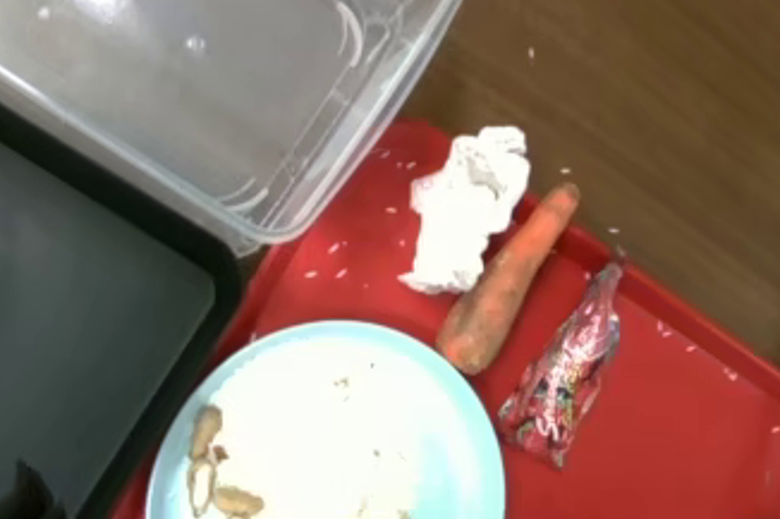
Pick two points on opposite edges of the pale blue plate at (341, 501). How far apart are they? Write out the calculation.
Real size ≈ 18.3 cm
Endpoints: (149, 501), (503, 501)
Apparent size = 503 - 149 = 354 px
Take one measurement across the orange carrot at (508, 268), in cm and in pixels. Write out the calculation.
Real size ≈ 11.5 cm
Endpoints: (455, 367), (548, 195)
Apparent size = √((548 - 455)² + (367 - 195)²) = 196 px
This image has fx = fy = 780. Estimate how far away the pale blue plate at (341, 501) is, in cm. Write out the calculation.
Distance = focal length × real size / apparent size = 780 × 18.3 / 354 = 40.3 cm
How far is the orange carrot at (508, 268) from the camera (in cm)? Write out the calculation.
Distance = focal length × real size / apparent size = 780 × 11.5 / 196 = 45.8 cm
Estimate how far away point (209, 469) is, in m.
0.386
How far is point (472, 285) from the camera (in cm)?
43.5
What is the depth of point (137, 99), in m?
0.405
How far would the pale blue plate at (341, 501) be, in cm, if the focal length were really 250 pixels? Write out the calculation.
Distance = focal length × real size / apparent size = 250 × 18.3 / 354 = 12.9 cm
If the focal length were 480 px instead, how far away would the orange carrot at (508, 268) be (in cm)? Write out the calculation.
Distance = focal length × real size / apparent size = 480 × 11.5 / 196 = 28.2 cm
